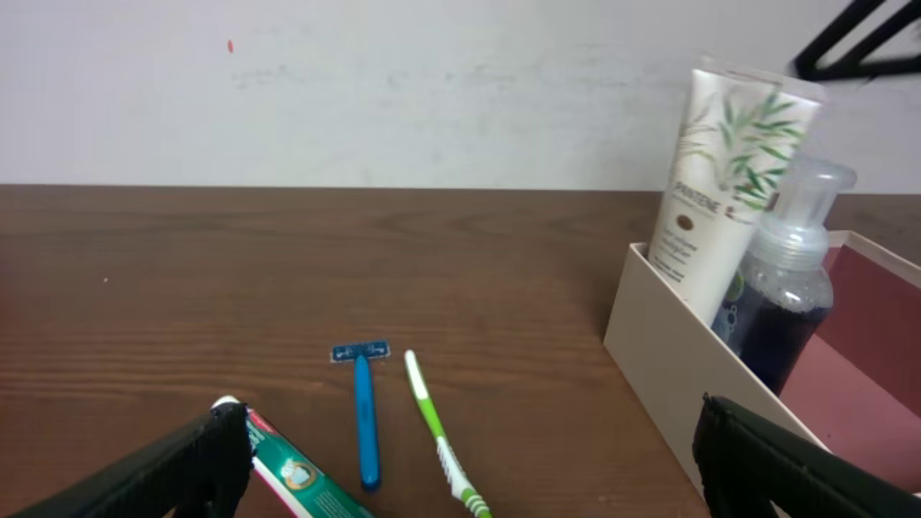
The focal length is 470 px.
Prompt: Would the test x < width / 2 evaluate to true for the box at (x=849, y=402)?
Response: No

Prompt: Sorting the toothbrush at (x=465, y=494) and the tube at (x=753, y=107) by pixel x in descending order, which comes first, the toothbrush at (x=465, y=494) or the tube at (x=753, y=107)?
Response: The tube

Prompt: A tray lid slides in from the camera's right side. Which is hidden last: the tube at (x=753, y=107) or the toothbrush at (x=465, y=494)?
Response: The toothbrush

Prompt: Which way does the box at (x=849, y=402) travel if it's shoved inward, toward the photo's middle, left or right?
Response: Left

